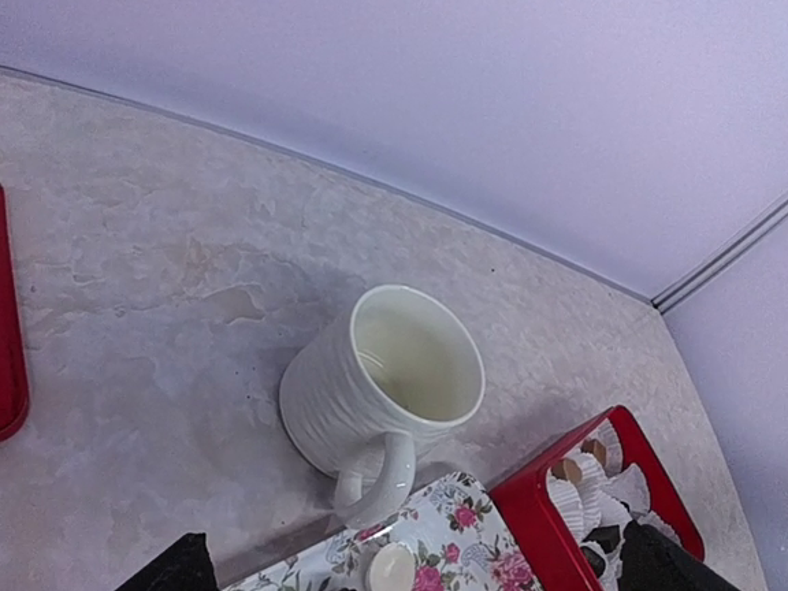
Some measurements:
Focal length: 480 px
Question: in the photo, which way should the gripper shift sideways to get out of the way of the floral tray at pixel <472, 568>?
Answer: left

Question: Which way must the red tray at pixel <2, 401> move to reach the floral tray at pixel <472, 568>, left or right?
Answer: right

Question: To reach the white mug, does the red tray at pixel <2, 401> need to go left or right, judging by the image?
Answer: right

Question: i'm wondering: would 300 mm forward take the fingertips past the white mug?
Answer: yes

